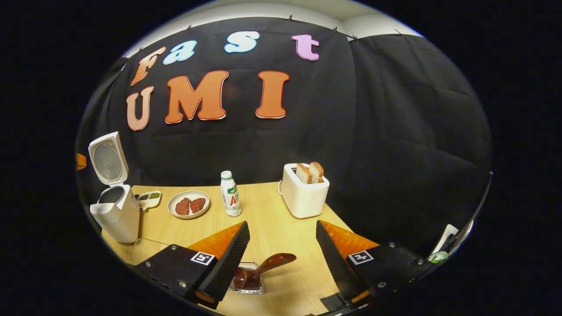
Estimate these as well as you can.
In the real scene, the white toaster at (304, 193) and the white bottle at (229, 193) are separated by 9.8 inches, point to point.
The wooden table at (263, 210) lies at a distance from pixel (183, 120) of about 25.5 inches.
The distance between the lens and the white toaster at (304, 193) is 17.1 inches.
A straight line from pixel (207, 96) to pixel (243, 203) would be 23.9 inches long.
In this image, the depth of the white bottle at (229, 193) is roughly 17.3 inches.
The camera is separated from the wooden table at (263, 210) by 20.7 inches.
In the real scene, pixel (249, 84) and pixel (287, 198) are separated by 24.7 inches, point to point.
